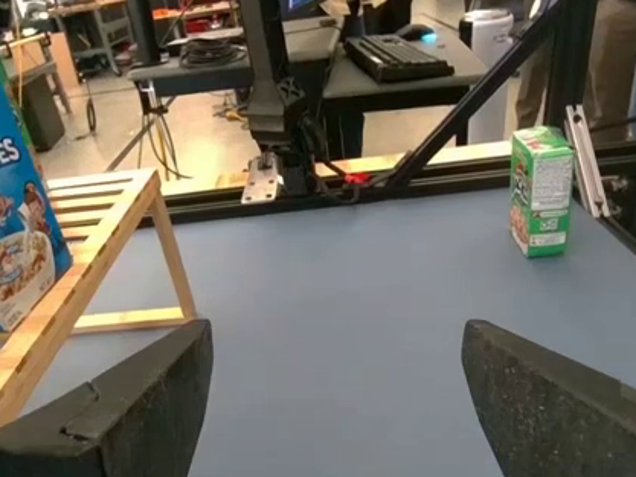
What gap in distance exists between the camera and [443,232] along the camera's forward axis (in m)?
0.614

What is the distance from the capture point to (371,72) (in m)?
1.114

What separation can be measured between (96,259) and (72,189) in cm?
14.0

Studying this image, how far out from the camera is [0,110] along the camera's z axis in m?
0.248

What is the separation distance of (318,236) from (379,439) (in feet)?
1.029

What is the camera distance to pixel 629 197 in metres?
0.709

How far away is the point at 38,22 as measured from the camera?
15.829 ft

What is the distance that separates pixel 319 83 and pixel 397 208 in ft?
1.556

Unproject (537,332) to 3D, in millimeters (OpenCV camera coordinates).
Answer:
(195, 85, 446)

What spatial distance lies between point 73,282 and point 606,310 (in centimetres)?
44.9

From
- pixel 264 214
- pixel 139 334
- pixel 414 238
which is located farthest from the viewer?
pixel 264 214

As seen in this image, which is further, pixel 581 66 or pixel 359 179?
pixel 359 179

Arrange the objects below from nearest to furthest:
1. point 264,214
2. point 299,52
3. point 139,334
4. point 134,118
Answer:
point 139,334 → point 264,214 → point 299,52 → point 134,118

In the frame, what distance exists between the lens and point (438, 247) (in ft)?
1.917

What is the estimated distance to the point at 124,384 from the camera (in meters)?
0.071

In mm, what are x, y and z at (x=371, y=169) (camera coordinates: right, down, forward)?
(81, -104, 765)

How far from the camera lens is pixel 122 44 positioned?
539.8 centimetres

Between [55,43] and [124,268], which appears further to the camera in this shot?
[55,43]

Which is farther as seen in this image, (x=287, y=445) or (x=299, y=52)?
(x=299, y=52)

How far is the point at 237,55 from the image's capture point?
1069 mm

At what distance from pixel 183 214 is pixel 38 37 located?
4.930 meters

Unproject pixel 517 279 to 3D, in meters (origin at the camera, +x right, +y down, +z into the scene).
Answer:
(0.205, 0.043, 0.517)

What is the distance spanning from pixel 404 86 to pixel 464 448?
82.9cm
